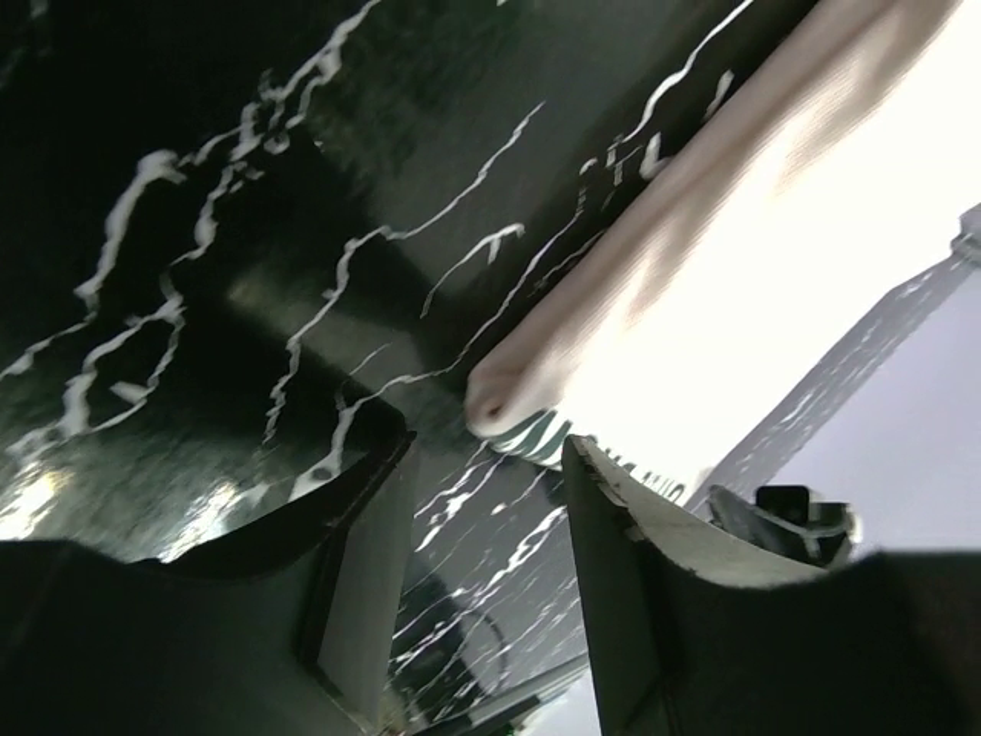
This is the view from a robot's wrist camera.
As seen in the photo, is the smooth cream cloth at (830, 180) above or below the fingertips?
Above

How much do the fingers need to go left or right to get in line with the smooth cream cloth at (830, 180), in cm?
Right: 8.3 cm

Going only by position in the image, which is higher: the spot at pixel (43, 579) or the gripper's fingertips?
The gripper's fingertips

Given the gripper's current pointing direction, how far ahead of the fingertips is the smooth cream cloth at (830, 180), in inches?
1.8 in

